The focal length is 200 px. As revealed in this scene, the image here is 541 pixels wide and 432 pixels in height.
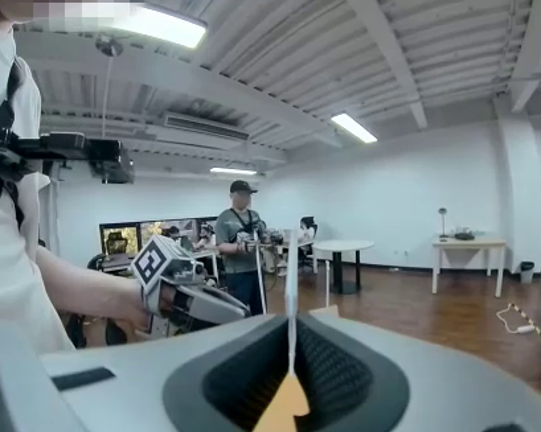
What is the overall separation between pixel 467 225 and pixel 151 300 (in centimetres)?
417.4

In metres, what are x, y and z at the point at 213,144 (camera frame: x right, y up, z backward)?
(-1.090, 1.341, -3.610)

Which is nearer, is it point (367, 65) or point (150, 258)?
point (150, 258)

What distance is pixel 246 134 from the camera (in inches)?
134.03

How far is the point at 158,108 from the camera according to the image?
2.664 meters

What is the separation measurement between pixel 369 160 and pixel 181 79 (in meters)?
3.565

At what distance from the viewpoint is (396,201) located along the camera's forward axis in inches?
134.17

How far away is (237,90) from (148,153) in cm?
347.1

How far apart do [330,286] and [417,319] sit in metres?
1.653

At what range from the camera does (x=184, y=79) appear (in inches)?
70.56

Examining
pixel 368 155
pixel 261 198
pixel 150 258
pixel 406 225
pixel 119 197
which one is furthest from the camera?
pixel 261 198

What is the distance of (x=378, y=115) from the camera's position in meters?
3.189

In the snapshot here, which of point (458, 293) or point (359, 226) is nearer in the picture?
point (458, 293)

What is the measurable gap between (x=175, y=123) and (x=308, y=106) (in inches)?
81.63

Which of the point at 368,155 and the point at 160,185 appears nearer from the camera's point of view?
the point at 368,155

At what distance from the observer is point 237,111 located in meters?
3.061

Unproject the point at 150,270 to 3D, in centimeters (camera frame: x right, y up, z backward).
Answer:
(-17.7, -7.9, -26.9)

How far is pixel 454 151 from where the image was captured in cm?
253.8

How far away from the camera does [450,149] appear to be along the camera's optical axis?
2.580 meters

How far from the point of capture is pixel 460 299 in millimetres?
1870

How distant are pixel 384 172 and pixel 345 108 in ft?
4.866

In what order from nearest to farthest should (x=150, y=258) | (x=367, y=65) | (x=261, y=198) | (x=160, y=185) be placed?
(x=150, y=258)
(x=367, y=65)
(x=160, y=185)
(x=261, y=198)

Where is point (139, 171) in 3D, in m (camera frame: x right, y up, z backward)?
(-3.080, 1.026, -4.228)
